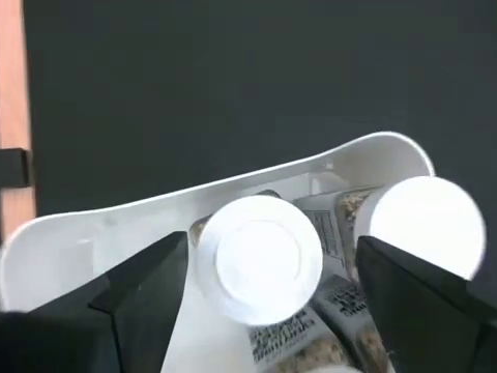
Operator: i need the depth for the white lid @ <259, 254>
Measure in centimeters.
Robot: 10.6
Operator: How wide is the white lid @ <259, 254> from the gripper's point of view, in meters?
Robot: 0.041
